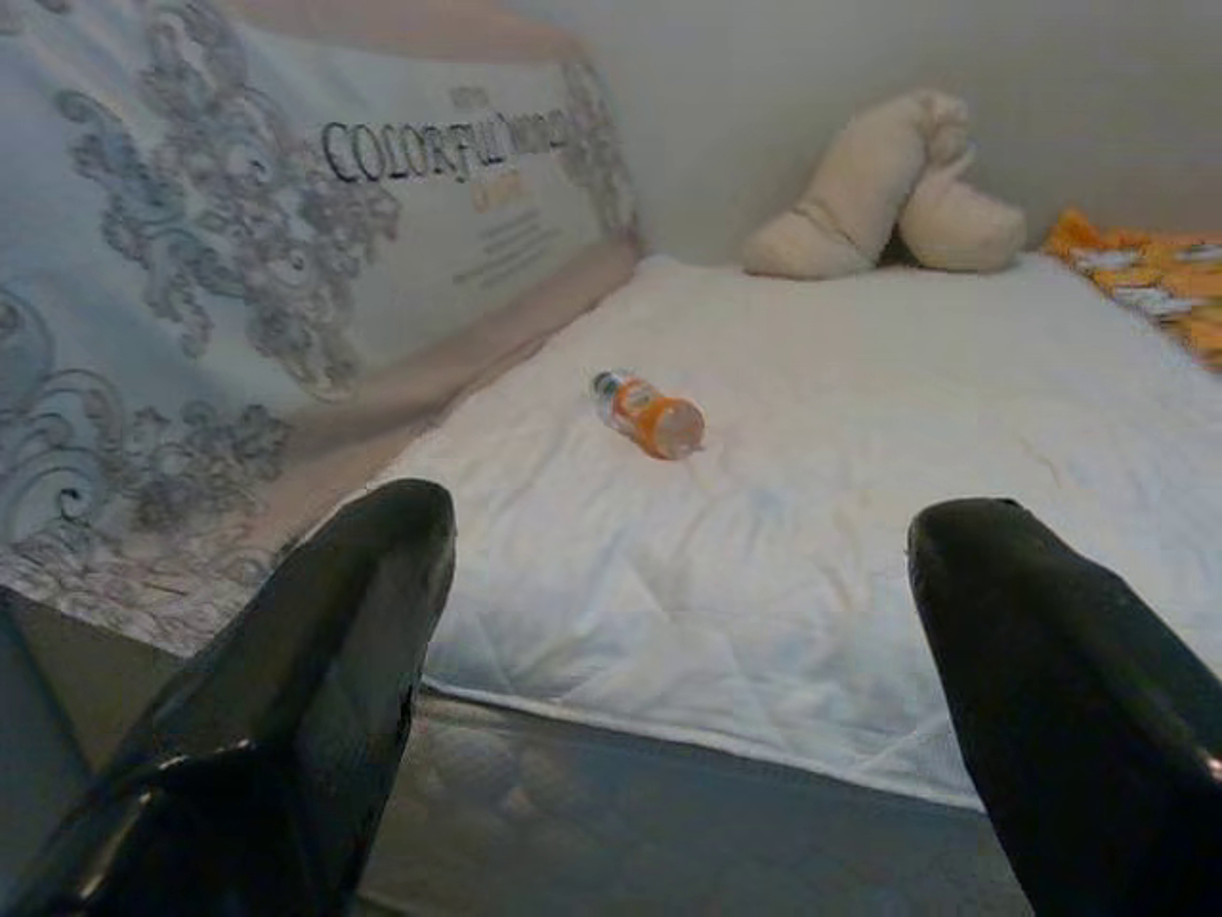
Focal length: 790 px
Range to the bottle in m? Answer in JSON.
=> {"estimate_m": 0.729}
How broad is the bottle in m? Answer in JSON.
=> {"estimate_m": 0.052}
